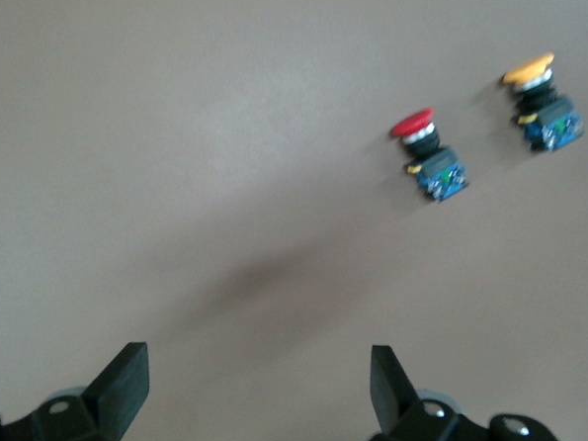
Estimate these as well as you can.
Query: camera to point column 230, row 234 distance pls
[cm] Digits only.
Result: 36.5
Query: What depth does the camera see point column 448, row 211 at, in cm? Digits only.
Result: 37.3
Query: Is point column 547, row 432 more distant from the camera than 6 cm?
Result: yes
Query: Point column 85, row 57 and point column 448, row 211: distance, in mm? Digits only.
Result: 365
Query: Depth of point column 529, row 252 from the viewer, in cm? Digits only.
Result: 38.5
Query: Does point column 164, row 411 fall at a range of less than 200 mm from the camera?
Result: no
